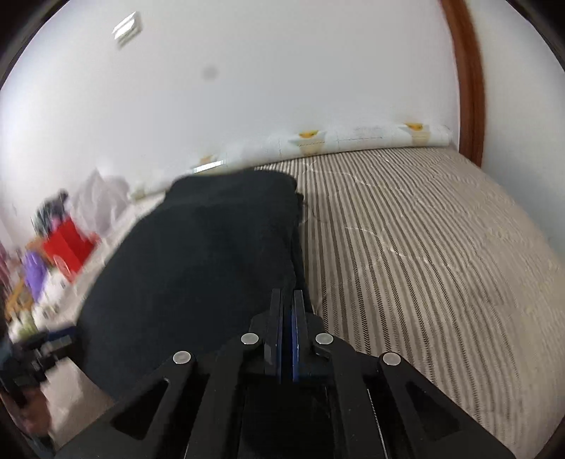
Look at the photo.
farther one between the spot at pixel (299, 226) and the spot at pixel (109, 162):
The spot at pixel (109, 162).
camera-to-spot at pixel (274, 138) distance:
46 cm.
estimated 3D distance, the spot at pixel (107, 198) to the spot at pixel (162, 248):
56 cm.
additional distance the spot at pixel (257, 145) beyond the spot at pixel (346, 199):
17 cm.
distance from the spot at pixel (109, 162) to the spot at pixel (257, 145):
52 cm.
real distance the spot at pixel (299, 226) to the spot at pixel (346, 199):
8 cm.
